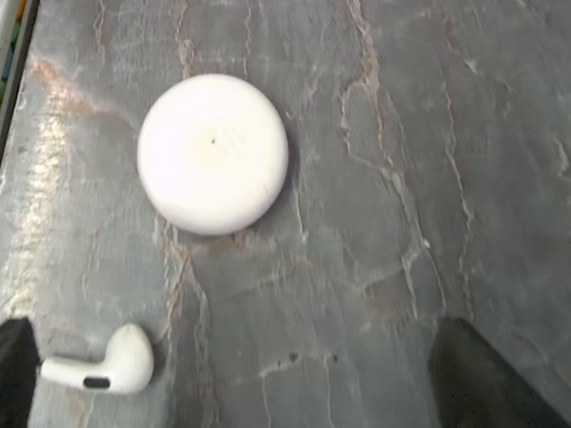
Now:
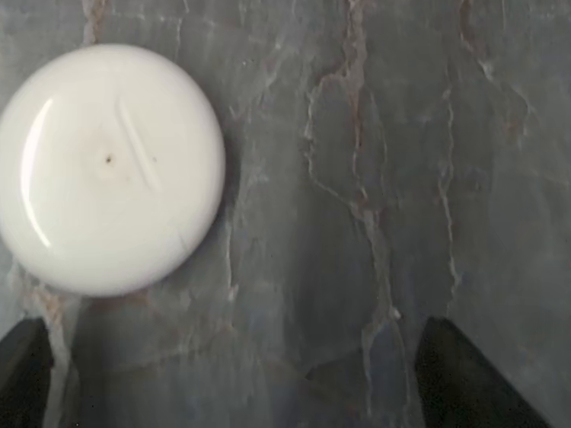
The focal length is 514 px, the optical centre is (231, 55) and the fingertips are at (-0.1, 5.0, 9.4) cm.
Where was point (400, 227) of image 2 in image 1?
[420, 183]
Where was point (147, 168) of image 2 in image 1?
[238, 145]
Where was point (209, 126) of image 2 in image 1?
[275, 120]
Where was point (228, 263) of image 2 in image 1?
[299, 217]
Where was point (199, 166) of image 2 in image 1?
[271, 142]
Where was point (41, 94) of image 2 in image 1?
[164, 109]
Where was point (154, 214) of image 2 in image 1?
[246, 174]
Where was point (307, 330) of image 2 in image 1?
[361, 259]
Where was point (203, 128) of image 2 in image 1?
[271, 121]
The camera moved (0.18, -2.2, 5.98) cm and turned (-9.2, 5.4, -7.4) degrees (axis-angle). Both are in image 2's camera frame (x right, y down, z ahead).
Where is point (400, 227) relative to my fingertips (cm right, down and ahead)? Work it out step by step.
Match in image 1: (420, 183)
Lens distortion: small
Without the rotation = (420, 183) rotated by (9.2, -5.4, 7.4) degrees = (350, 115)
Disparity in y = 115 − 227 = -112 px
Pixels from centre = 115 − 55 = 60 px
Depth = (focal length × move down − pixels from centre × move ahead) ÷ disparity = (514 × (-2.2) − 60 × 5.98) ÷ (-112) = (-1130.8 − 358.8) ÷ (-112) = -1489.6 ÷ (-112) = 13.3 cm
Right of the camera ≈ 4.4 cm
Down from the camera ≈ 4.2 cm
From the fingertips = (right, down, depth) − fingertips = (4.4, 4.2, 13.3) − (-0.1, 5.0, 9.4) = (4.5, -0.8, 3.9) cm
Between the fingers? no
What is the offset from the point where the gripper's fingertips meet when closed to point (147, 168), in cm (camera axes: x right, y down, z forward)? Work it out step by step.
Match in image 1: (238, 145)
Lens distortion: small
Without the rotation = (238, 145) rotated by (9.2, -5.4, 7.4) degrees = (184, 59)
Disparity in y = 59 − 168 = -109 px
Pixels from centre = 59 − 55 = 4 px
Depth = (focal length × move down − pixels from centre × move ahead) ÷ disparity = (514 × (-2.2) − 4 × 5.98) ÷ (-109) = (-1130.8 − 23.92) ÷ (-109) = -1154.72 ÷ (-109) = 10.6 cm
Right of the camera = (x − centre x) × depth ÷ focal length = (147 − 231) × 10.6 ÷ 514 = -1.7 cm
Down from the camera = (y − centre y) × depth ÷ focal length = (168 − 55) × 10.6 ÷ 514 = 2.3 cm
From the fingertips = (right, down, depth) − fingertips = (-1.7, 2.3, 10.6) − (-0.1, 5.0, 9.4) = (-1.6, -2.7, 1.2) cm
Between the fingers? no
